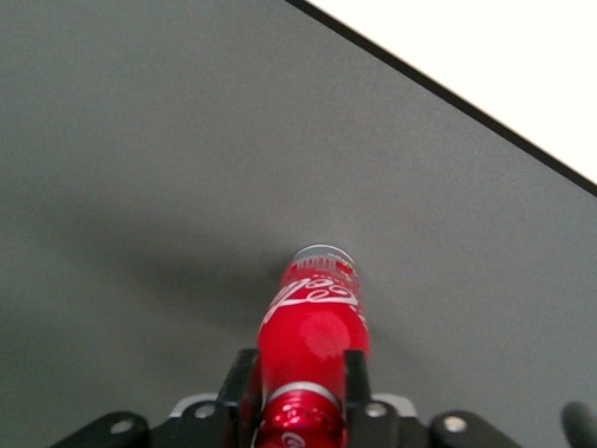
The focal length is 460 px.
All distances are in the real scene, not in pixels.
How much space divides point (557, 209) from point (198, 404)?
10.26 inches

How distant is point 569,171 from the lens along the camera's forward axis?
0.914 ft

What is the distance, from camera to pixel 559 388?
0.305 meters

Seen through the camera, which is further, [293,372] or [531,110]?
[531,110]

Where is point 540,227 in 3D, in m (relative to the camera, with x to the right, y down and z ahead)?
(0.157, 0.002, 0.287)

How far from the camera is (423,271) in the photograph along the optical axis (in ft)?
0.969

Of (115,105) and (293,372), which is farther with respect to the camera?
(115,105)

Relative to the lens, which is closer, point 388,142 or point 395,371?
point 388,142

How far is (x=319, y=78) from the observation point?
278 mm

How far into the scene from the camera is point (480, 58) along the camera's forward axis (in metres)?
0.269

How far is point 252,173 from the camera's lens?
29.1 cm

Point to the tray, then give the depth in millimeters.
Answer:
(495, 40), 267 millimeters

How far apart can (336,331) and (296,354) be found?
20mm

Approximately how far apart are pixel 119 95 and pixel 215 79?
61 mm

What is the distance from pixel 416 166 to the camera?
28.4 centimetres

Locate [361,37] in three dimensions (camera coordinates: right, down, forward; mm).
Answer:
(38, -113, 272)

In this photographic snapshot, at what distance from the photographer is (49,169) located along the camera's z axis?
11.69 inches

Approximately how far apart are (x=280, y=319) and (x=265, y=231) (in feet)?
0.419

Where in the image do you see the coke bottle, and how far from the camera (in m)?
(309, 389), 0.133 m
